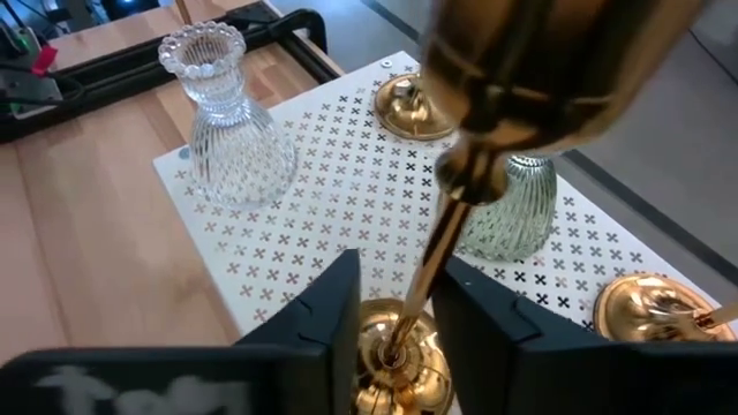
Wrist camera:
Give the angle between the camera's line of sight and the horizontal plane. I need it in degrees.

~57 degrees

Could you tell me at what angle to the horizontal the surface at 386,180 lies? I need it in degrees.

~1 degree

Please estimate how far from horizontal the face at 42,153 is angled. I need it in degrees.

~0 degrees

